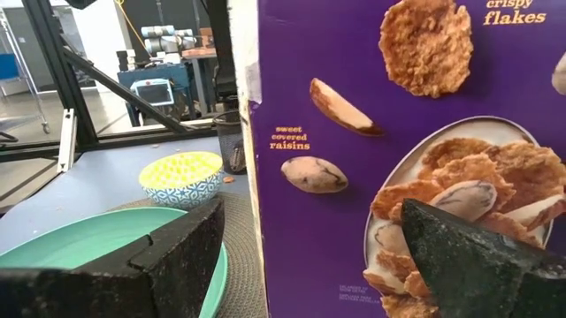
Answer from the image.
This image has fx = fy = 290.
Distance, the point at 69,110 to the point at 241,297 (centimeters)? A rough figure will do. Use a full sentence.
The distance from the point at 69,110 to the point at 241,297 is 63 cm.

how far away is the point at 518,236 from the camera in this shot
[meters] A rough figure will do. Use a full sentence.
The range from the camera to the point at 518,236 is 0.11 m.

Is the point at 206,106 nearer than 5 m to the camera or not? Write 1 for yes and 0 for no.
1

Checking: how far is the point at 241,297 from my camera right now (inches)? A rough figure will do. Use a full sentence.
Relative to the camera, the point at 241,297 sits at a depth of 10 in.

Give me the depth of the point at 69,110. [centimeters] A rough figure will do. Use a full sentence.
The camera is separated from the point at 69,110 by 64 cm.

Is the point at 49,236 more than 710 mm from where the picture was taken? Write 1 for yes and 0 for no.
0

